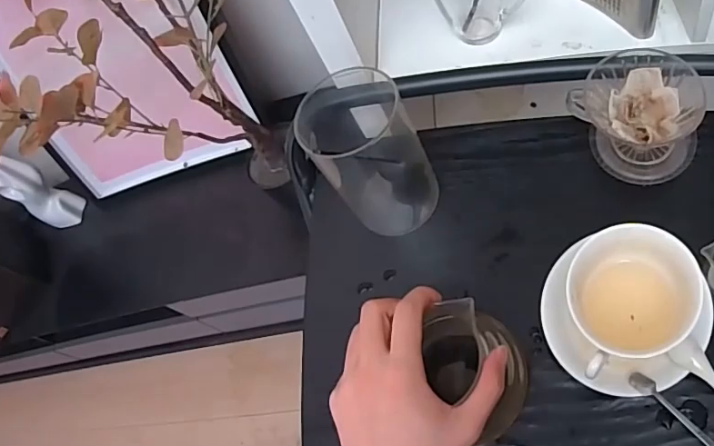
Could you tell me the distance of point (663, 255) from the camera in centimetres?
36.7

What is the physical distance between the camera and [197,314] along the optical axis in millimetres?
1227

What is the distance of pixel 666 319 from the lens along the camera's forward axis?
390mm

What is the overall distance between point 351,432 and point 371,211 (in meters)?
0.256

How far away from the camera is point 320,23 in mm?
499

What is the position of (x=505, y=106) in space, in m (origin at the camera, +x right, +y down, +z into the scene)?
(0.246, -0.206, 0.933)

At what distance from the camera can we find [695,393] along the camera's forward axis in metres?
0.378

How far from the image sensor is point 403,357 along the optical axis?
1.116 feet

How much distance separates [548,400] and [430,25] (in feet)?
1.393

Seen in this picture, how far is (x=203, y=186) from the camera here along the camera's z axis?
1103mm

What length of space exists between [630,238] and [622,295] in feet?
0.182

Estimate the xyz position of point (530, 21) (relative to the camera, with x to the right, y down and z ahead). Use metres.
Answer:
(0.174, -0.226, 0.567)

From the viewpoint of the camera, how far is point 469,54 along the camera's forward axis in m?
0.573

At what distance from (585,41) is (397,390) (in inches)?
16.39

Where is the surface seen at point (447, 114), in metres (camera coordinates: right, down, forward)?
(0.150, -0.190, 0.961)

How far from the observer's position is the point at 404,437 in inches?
12.71
